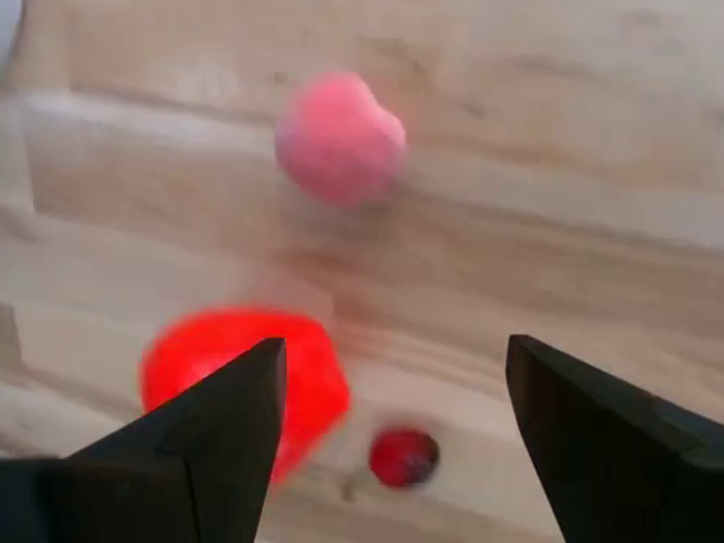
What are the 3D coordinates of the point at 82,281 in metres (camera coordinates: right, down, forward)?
(-0.111, 0.004, 0.192)

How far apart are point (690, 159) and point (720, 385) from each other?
6.8 cm

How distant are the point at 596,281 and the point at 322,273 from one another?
0.08m

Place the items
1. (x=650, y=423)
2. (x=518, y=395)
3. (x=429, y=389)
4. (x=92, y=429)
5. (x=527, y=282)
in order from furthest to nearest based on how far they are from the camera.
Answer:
(x=92, y=429)
(x=429, y=389)
(x=527, y=282)
(x=518, y=395)
(x=650, y=423)

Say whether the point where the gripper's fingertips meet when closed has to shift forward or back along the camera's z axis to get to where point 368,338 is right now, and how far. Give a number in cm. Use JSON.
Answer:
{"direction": "forward", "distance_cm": 5.8}

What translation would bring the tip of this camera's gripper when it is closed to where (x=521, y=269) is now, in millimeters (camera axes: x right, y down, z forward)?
(38, -20, 36)

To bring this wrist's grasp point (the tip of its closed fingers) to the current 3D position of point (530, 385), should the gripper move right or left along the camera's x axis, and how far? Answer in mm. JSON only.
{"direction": "right", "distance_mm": 23}

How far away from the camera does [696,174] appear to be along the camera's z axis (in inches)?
4.92

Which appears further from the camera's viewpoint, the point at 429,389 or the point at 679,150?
the point at 429,389

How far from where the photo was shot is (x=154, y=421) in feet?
0.22

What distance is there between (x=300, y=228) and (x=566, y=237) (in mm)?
80

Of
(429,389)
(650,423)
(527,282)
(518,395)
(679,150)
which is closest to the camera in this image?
(650,423)

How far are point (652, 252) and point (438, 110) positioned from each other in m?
0.07

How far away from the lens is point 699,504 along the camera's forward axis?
0.05 metres

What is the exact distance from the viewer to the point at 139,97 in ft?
0.51

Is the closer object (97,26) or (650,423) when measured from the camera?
(650,423)

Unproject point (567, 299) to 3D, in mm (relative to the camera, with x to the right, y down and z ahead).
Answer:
(61, 8, 145)

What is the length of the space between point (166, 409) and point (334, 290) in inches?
3.79

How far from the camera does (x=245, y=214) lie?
16.1 cm

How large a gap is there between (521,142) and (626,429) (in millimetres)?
87

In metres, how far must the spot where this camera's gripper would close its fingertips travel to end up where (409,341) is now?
0.06

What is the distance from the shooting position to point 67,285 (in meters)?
0.20

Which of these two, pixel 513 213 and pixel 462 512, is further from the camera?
pixel 462 512

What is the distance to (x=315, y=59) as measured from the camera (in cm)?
13.8

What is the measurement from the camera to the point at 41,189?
0.18 meters

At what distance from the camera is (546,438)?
0.09 m

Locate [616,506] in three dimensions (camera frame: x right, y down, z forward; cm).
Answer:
(3.6, 3.3, 6.9)
